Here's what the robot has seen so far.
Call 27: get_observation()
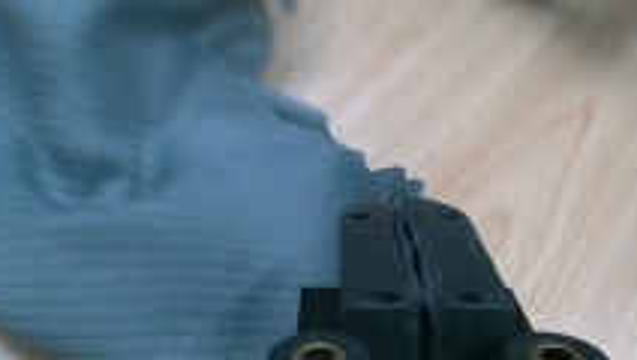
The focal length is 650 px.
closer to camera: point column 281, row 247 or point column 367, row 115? point column 281, row 247
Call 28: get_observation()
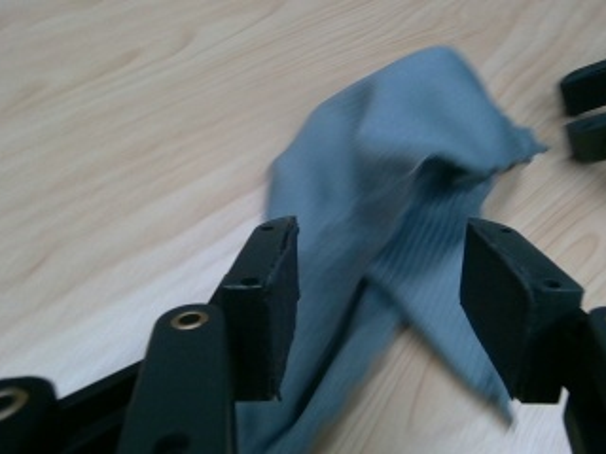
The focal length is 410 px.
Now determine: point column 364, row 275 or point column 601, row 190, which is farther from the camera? point column 601, row 190
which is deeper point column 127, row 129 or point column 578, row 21 point column 578, row 21
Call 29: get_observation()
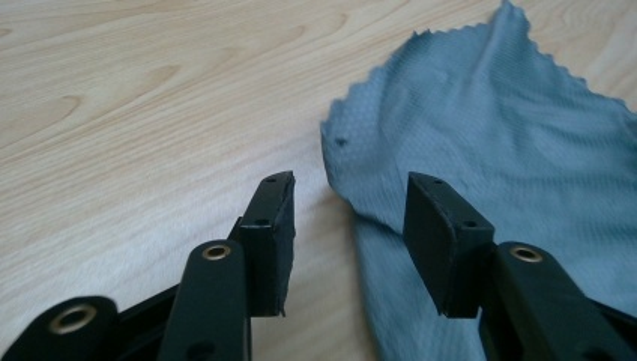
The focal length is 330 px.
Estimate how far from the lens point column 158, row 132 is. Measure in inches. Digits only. 6.3
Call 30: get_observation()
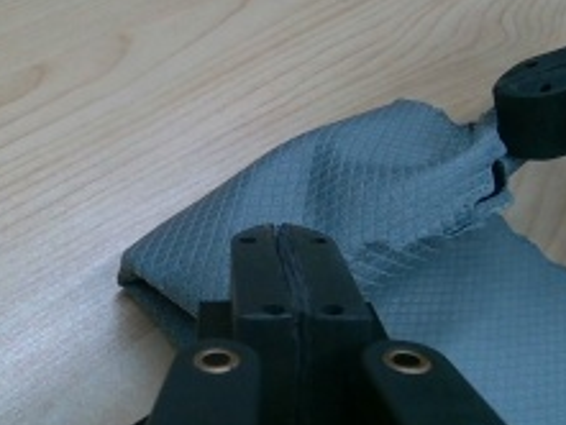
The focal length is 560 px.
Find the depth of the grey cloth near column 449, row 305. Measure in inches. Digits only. 6.2
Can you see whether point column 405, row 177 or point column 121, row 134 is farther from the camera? point column 121, row 134
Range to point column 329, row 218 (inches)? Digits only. 5.0
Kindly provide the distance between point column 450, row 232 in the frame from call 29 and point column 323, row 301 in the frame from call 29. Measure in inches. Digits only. 3.0
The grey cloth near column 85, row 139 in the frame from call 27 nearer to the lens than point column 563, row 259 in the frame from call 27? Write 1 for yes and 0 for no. 1
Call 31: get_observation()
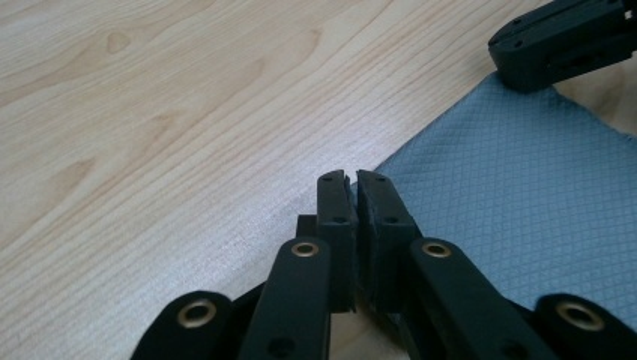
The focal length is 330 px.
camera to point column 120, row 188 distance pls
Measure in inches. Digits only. 4.8
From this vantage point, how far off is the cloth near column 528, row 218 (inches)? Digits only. 4.0
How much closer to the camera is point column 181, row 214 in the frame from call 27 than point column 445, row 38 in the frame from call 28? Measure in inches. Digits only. 5.5
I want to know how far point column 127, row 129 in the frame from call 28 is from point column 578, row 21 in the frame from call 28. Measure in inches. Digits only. 12.5
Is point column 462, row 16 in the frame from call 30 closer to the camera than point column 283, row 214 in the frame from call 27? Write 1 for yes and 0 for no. 0
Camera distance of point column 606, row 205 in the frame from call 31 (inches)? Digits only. 4.6
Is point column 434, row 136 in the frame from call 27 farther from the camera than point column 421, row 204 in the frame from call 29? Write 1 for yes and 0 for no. 1
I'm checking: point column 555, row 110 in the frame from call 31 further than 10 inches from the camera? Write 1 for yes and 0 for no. 0
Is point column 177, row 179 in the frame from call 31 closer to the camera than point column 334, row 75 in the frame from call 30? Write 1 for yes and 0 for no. 1
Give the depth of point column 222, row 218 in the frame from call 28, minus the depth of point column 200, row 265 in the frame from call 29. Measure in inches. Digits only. 4.2
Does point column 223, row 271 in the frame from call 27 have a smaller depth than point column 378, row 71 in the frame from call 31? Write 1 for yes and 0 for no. 1
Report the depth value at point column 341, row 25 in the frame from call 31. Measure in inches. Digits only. 6.5
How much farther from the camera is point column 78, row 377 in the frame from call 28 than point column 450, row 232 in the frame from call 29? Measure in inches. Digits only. 2.4
